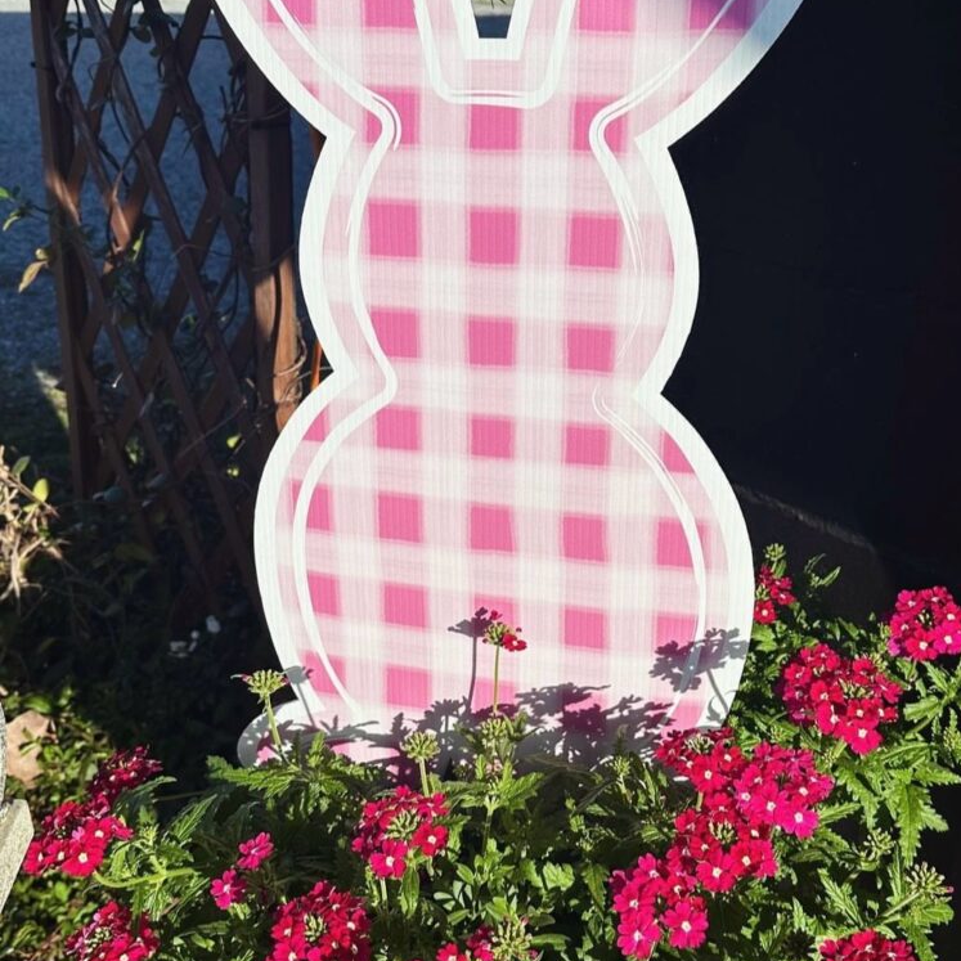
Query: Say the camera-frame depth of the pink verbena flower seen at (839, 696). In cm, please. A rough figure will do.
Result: 72 cm
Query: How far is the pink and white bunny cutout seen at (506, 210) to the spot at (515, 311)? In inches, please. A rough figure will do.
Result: 2 in
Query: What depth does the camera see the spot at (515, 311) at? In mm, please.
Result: 737 mm
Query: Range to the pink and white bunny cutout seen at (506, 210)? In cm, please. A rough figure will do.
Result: 72 cm
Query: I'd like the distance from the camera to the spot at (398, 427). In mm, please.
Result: 769 mm
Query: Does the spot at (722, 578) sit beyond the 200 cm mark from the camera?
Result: No
